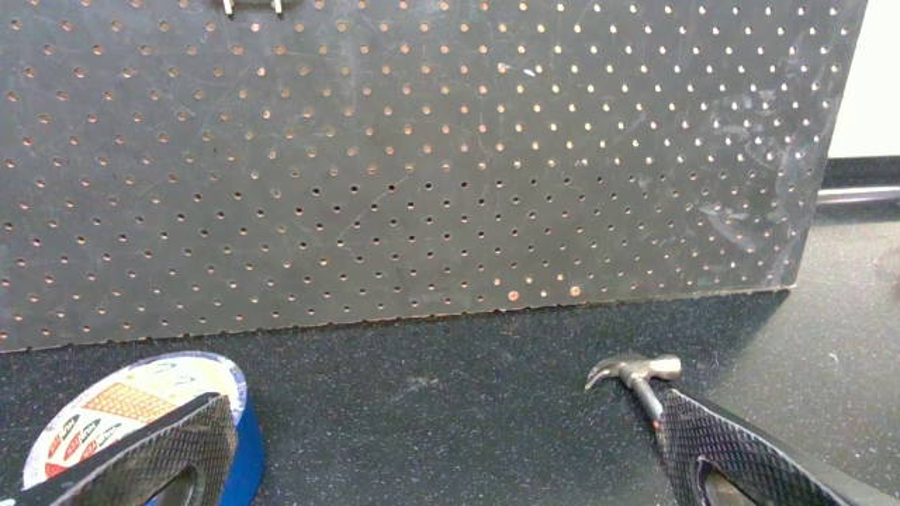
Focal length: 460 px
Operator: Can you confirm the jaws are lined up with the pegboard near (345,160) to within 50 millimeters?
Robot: No.
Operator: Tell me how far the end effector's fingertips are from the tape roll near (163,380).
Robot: 21.5 centimeters in a straight line.
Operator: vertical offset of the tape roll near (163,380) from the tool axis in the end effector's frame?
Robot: You'd move 10.1 centimeters down.
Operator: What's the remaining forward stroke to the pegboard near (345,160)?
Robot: Something like 22.7 centimeters.
